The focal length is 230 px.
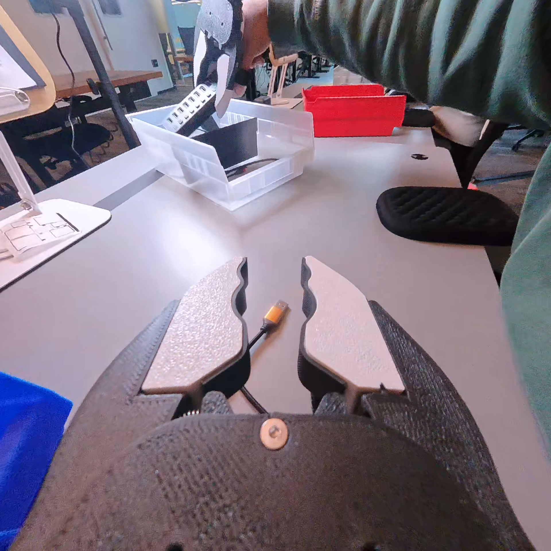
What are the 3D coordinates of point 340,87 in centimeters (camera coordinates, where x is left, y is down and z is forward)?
(-22.2, -64.0, 78.9)

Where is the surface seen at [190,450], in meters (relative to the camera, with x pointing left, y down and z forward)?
(0.017, 0.036, 0.047)

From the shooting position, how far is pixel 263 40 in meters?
0.362

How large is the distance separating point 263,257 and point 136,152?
0.527 metres

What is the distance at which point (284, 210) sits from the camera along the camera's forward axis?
14.99 inches

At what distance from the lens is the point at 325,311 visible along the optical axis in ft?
0.290

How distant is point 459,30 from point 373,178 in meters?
0.213

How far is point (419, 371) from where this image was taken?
2.65 inches

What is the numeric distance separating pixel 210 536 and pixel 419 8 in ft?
1.453

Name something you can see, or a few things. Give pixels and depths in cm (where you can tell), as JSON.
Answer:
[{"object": "grey table", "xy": [149, 268], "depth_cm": 29.6}, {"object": "orange-collared USB plug", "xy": [276, 312], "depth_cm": 23.4}, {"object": "clear plastic bin", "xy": [238, 178]}]

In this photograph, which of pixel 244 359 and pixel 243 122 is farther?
pixel 243 122

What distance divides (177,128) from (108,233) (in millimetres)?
219

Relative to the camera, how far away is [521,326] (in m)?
0.209

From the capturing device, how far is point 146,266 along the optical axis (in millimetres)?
299

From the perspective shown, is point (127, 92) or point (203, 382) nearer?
point (203, 382)

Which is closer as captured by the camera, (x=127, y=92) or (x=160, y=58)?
(x=127, y=92)

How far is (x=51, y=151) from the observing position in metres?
1.615

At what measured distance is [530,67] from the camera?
224 millimetres
